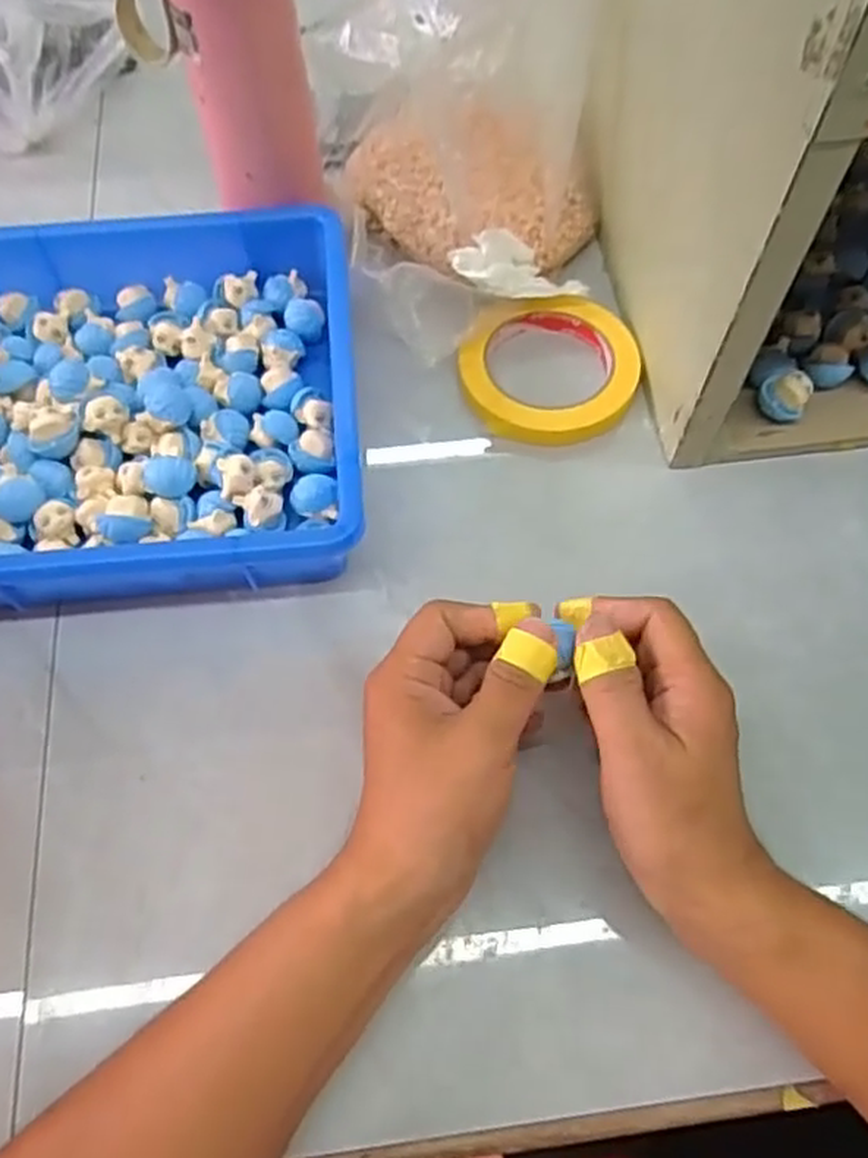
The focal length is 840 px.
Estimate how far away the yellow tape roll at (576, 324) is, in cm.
52.2
